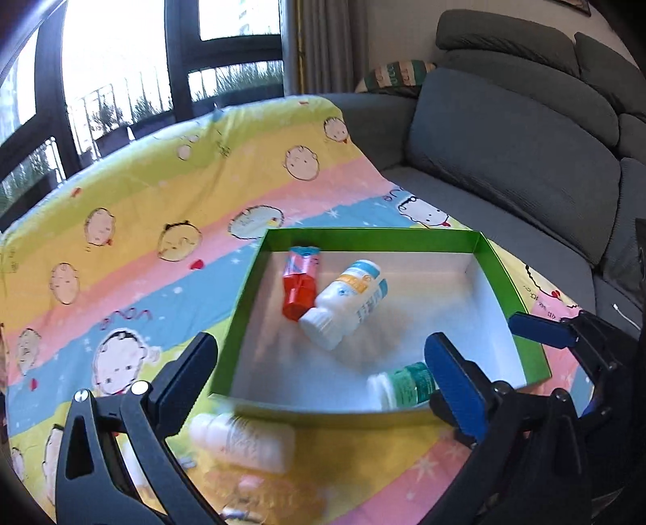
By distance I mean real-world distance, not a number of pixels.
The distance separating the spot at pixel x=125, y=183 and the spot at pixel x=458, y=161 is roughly 0.784 m.
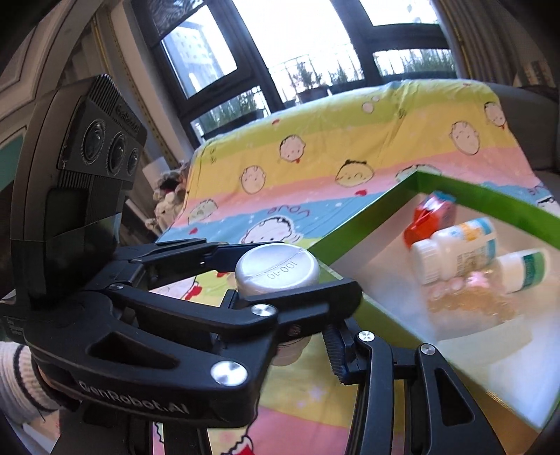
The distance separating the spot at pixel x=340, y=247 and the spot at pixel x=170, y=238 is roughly 0.522 m.
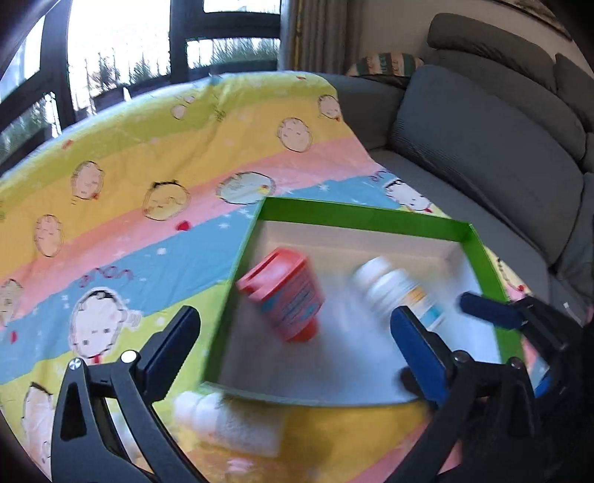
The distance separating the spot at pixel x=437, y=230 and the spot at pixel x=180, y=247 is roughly 0.347 m.
